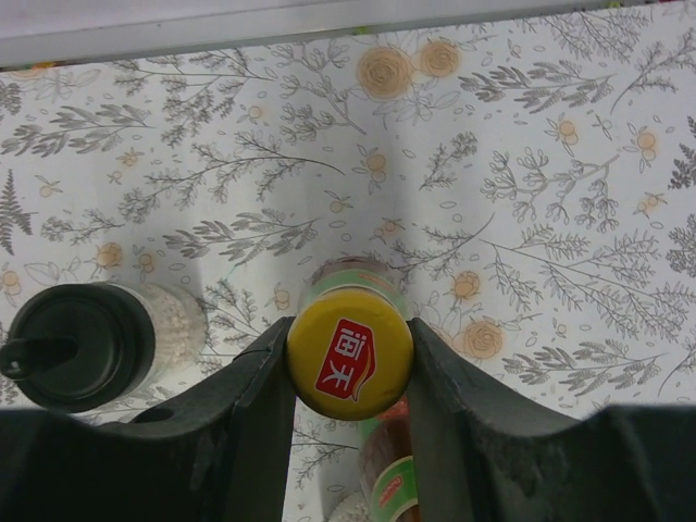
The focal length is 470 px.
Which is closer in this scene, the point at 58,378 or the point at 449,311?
the point at 58,378

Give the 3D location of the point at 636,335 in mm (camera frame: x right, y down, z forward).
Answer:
(204, 53, 326)

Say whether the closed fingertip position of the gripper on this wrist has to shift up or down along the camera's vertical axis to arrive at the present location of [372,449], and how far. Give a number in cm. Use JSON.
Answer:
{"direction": "down", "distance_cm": 7.4}

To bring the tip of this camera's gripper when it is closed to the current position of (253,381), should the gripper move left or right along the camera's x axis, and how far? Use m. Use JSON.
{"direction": "left", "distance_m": 0.019}

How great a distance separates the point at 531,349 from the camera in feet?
1.071

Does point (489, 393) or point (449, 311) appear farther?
point (449, 311)

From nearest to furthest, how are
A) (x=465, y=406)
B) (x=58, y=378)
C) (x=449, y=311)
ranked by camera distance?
(x=465, y=406)
(x=58, y=378)
(x=449, y=311)

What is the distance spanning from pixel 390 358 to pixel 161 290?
21.5 centimetres

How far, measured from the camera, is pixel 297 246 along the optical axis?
33.2 cm

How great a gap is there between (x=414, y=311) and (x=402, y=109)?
14.4 centimetres

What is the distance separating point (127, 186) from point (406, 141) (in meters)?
0.201

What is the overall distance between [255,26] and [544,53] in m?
0.211

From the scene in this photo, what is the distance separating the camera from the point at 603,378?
0.325 metres

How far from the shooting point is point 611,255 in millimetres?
329

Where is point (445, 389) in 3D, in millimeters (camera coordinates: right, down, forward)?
(18, 23, 85)

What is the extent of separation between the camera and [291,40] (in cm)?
34.3

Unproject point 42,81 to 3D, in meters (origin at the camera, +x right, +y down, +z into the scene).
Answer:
(-0.221, -0.130, 0.341)

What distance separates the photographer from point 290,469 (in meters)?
0.324

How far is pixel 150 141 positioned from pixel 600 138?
32.3cm

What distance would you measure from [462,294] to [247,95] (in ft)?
0.686

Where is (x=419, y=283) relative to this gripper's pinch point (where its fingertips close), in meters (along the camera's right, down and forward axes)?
(0.049, -0.004, 0.181)

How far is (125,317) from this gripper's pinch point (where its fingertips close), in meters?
0.132

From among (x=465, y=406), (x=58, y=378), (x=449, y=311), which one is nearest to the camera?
(x=465, y=406)

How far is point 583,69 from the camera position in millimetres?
337

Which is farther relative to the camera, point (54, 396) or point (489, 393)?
point (54, 396)

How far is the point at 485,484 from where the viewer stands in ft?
0.183

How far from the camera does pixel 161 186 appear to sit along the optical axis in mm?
336
